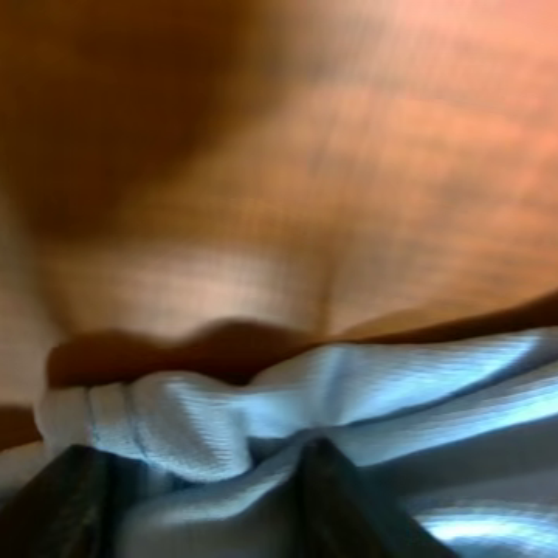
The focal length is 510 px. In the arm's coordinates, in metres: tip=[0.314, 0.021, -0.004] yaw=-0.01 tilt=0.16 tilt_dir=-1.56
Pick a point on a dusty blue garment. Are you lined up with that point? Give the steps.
Dusty blue garment: at (526, 431)
Where the gripper would land: (204, 458)
Offset right in the image ≈ 0.058 m
Offset up in the image ≈ 0.009 m
Image right, in the arm's axes = (cos(yaw), sin(yaw)) = (cos(-0.01), sin(-0.01)) = (1.000, -0.010)
Image up, in the arm's axes = (-sin(yaw), cos(yaw)) = (0.010, 1.000)
Move = offset right × image right + offset up × image up = 0.058 × (1.000, -0.010) + 0.009 × (0.010, 1.000) = (0.058, 0.008) m
Goal = tip + move = (0.314, 0.021) + (0.058, 0.008) = (0.372, 0.029) m
Distance to move = √(0.058² + 0.008²) = 0.059 m
Lined up (within 0.02 m)? 0.059 ≥ 0.02, so no
